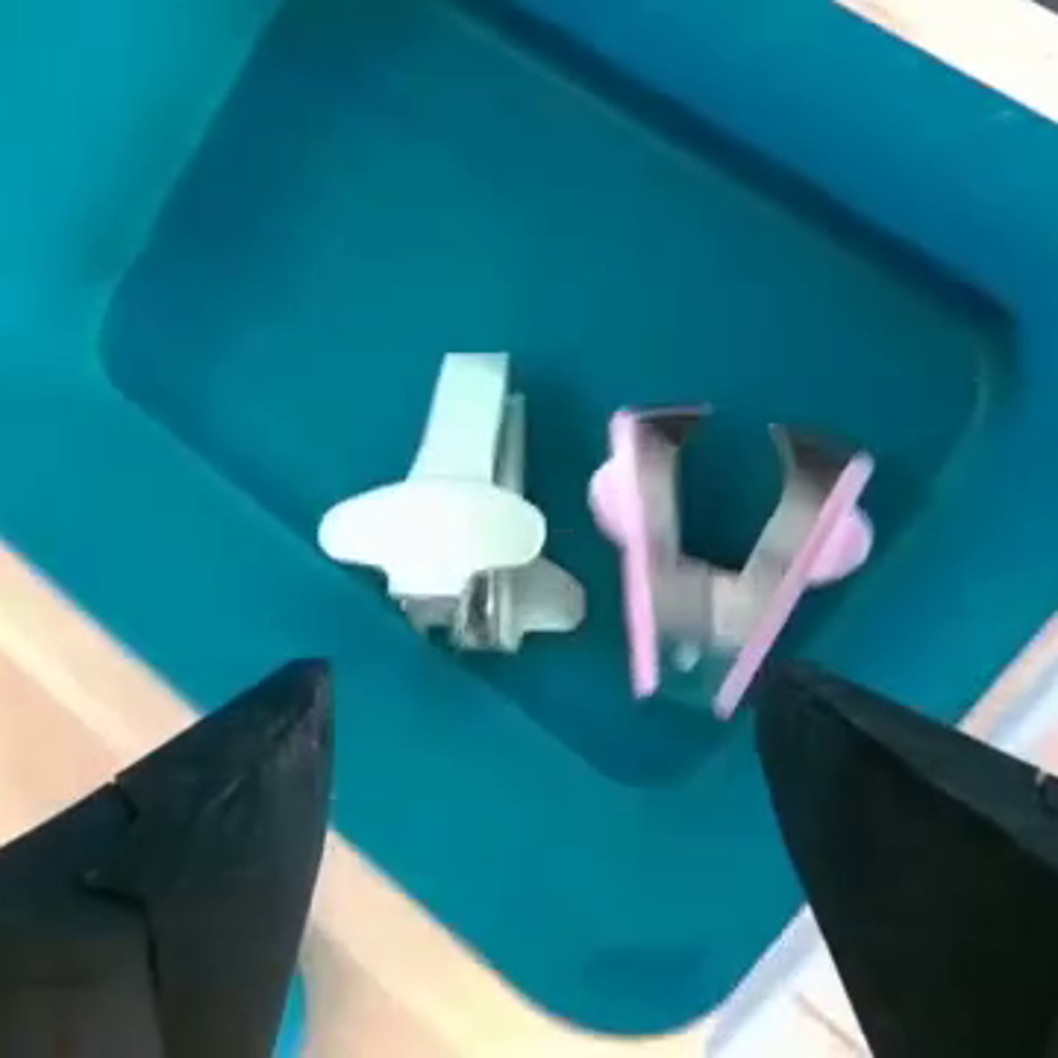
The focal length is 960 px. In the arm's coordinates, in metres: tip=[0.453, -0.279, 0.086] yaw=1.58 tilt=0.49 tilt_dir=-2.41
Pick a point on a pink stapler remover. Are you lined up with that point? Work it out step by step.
Pink stapler remover: at (680, 601)
Where the gripper would land: (650, 638)
Gap right in the image: about 0.005 m
Gap up in the image: about 0.007 m
Image right, in the arm's axes = (cos(yaw), sin(yaw)) = (cos(1.58), sin(1.58)) = (-0.009, 1.000)
Image up, in the arm's axes = (-sin(yaw), cos(yaw)) = (-1.000, -0.009)
Move = gap right * image right + gap up * image up = 0.005 * (-0.009, 1.000) + 0.007 * (-1.000, -0.009) = (-0.007, 0.005) m
Target = tip + move = (0.453, -0.279) + (-0.007, 0.005) = (0.446, -0.274) m
Distance to move = sqrt((-0.007)^2 + 0.005^2) = 0.009 m
Lined up (within 0.02 m)? 0.009 < 0.02, so yes
